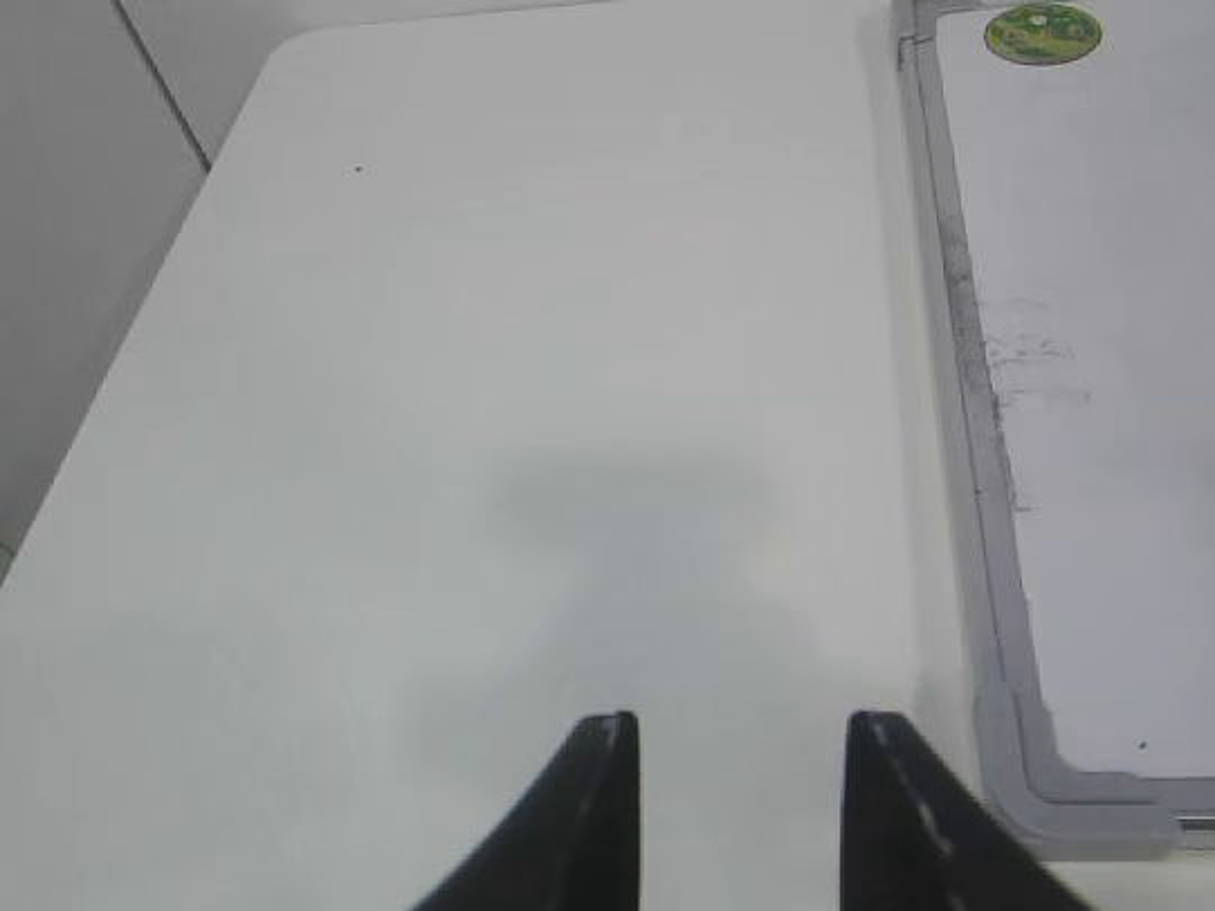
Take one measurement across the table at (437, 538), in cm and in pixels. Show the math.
Real size ≈ 34.1 cm
Endpoints: (28, 538), (951, 538)
Size in pixels = 951 − 28 = 923 px
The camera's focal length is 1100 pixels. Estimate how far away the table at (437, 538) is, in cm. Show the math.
Distance = focal length × real size ÷ size in pixels = 1100 × 34.1 ÷ 923 = 40.6 cm
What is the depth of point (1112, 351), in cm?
41.1
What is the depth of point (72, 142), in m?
0.49
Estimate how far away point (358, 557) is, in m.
0.40
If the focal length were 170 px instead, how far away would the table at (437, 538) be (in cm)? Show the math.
Distance = focal length × real size ÷ size in pixels = 170 × 34.1 ÷ 923 = 6.3 cm
